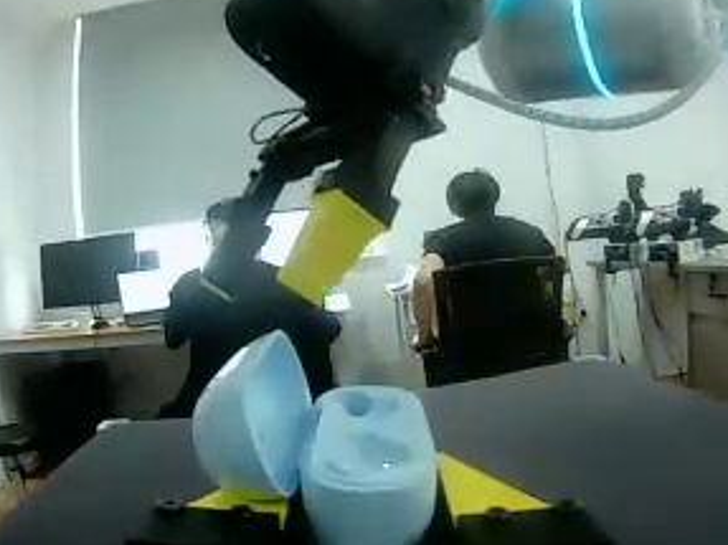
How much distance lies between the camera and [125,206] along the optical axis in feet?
8.396

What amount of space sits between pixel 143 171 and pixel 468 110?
173.0cm

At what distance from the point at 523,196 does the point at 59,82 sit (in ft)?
8.720

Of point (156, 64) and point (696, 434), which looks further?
point (156, 64)

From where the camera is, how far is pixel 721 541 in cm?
23.1

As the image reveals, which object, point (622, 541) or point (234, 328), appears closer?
point (622, 541)

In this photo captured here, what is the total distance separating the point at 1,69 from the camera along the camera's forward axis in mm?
2153

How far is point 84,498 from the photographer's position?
404 mm

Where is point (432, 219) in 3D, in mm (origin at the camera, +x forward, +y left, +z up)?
(2694, -348, 270)

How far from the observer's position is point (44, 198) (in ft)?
8.302

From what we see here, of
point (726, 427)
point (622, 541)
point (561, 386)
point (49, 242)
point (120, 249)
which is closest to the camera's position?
point (622, 541)

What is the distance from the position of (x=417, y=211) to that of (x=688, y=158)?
172.0 cm

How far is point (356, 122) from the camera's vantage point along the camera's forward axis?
0.830 feet

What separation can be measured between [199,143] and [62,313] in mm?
1119

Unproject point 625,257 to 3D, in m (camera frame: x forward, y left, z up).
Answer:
(2.126, -1.134, 0.061)

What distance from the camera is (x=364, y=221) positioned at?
19.6 centimetres

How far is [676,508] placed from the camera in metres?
0.282

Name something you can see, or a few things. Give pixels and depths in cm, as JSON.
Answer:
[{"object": "case", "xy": [369, 503], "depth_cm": 8.5}]
